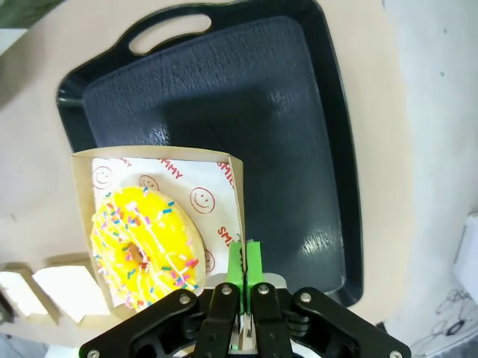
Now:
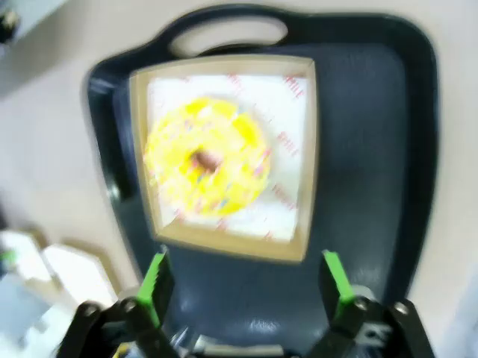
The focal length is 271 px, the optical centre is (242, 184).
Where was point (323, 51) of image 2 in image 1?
[239, 32]
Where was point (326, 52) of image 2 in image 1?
[241, 32]
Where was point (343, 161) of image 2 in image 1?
[272, 108]
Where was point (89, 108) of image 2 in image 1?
[61, 117]
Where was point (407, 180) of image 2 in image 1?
[325, 110]
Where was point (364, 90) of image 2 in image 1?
[275, 52]
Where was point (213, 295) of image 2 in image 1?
hidden
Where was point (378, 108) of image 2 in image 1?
[288, 63]
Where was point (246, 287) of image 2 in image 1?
hidden
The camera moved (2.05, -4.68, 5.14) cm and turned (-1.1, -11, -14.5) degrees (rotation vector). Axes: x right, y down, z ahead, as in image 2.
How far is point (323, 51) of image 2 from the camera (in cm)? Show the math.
Same point in image 1: (239, 32)
Lens distortion: too large to triangulate
Depth by eye ≈ 16.8 cm
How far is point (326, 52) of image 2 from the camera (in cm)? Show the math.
Same point in image 1: (241, 32)
Lens distortion: too large to triangulate
Depth by eye ≈ 16.8 cm
